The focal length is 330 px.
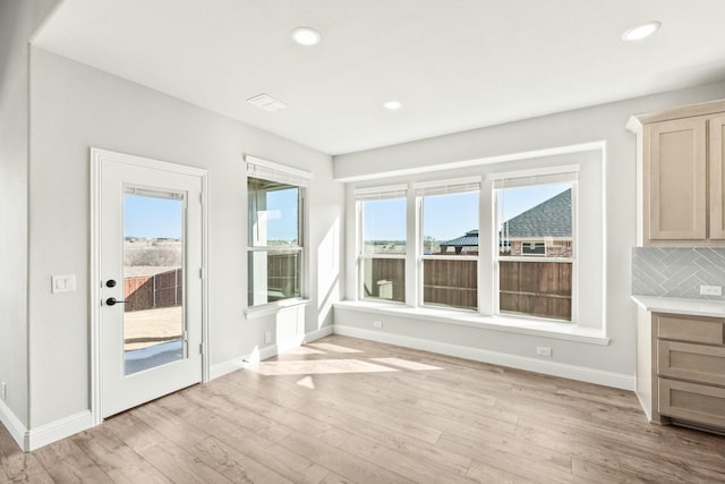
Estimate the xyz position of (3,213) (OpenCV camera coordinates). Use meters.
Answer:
(-2.79, -0.22, 2.57)

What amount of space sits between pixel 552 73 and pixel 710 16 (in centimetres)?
87

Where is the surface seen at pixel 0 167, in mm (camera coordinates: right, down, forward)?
(-2905, -600, 2650)

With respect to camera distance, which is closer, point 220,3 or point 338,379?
point 220,3

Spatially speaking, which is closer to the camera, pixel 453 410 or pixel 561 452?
pixel 561 452

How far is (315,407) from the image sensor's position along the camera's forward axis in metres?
2.85

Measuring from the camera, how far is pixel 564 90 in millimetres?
2932

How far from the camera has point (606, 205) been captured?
3.22 metres

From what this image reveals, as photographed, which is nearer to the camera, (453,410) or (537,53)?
(537,53)

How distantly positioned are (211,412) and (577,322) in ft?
12.5

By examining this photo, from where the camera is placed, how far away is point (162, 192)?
302 cm

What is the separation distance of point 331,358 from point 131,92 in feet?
11.0

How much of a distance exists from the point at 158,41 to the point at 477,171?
351 cm

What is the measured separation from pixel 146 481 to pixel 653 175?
4.27 m

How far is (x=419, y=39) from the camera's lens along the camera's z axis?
2205mm

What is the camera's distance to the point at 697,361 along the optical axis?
242 cm

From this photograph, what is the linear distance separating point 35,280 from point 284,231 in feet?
8.19

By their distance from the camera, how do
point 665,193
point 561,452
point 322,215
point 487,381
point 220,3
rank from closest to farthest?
point 220,3 < point 561,452 < point 665,193 < point 487,381 < point 322,215

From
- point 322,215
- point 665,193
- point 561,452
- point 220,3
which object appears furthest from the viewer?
point 322,215

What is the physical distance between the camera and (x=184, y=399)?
9.73 feet

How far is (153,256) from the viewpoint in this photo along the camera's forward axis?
294 cm

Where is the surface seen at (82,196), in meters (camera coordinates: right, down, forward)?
(-2.12, -0.34, 2.49)

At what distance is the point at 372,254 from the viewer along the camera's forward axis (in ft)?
17.1
